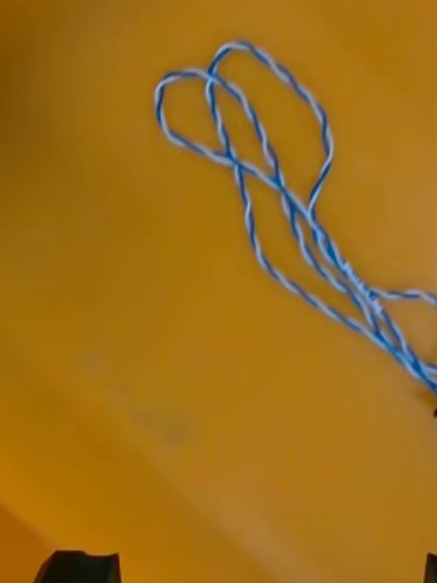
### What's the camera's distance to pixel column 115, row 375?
Around 23.3 cm

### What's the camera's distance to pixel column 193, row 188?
Around 21.4 cm

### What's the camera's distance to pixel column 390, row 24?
Around 19.7 cm

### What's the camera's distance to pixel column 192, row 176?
Around 21.3 cm

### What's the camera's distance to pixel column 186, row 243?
Around 21.9 cm

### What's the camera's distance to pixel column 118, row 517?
Around 24.7 cm

